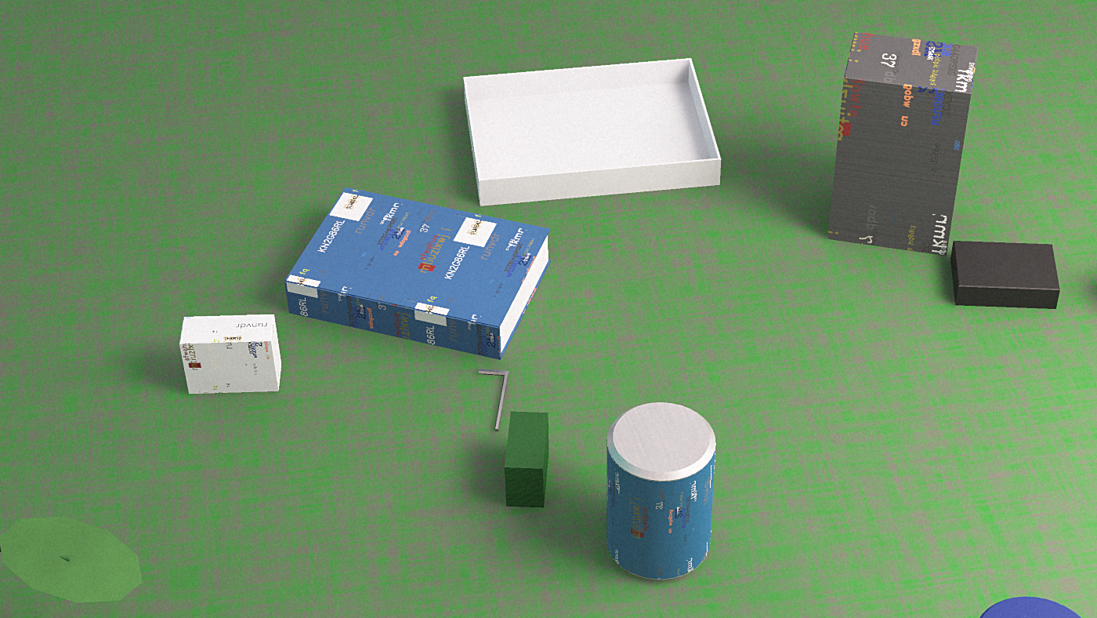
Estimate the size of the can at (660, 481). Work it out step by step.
Physical size ≈ 12.6 cm
Endpoints: (660, 402), (660, 579)
Size in pixels = 579 − 402 = 177 px
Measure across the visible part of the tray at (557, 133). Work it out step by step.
Physical size ≈ 21.3 cm
Endpoints: (471, 141), (709, 120)
Size in pixels = √((709 − 471)² + (141 − 120)²) = 239 px
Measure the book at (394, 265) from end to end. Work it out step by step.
Physical size ≈ 18.9 cm
Endpoints: (306, 246), (533, 296)
Size in pixels = √((533 − 306)² + (296 − 246)²) = 232 px
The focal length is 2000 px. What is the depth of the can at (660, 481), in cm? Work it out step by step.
Distance = focal length × physical size ÷ size in pixels = 2000 × 12.6 ÷ 177 = 142.4 cm
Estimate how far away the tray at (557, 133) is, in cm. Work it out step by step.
Distance = focal length × physical size ÷ size in pixels = 2000 × 21.3 ÷ 239 = 178.2 cm
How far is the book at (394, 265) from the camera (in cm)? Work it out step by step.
Distance = focal length × physical size ÷ size in pixels = 2000 × 18.9 ÷ 232 = 162.9 cm
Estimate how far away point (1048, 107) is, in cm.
181.2
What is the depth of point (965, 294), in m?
1.608
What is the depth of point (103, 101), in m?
1.844
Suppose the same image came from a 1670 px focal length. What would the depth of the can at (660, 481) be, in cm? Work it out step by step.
Distance = focal length × physical size ÷ size in pixels = 1670 × 12.6 ÷ 177 = 118.9 cm
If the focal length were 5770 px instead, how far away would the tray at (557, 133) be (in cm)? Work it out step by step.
Distance = focal length × physical size ÷ size in pixels = 5770 × 21.3 ÷ 239 = 514.2 cm
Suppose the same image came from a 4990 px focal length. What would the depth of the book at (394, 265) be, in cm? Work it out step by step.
Distance = focal length × physical size ÷ size in pixels = 4990 × 18.9 ÷ 232 = 406.5 cm
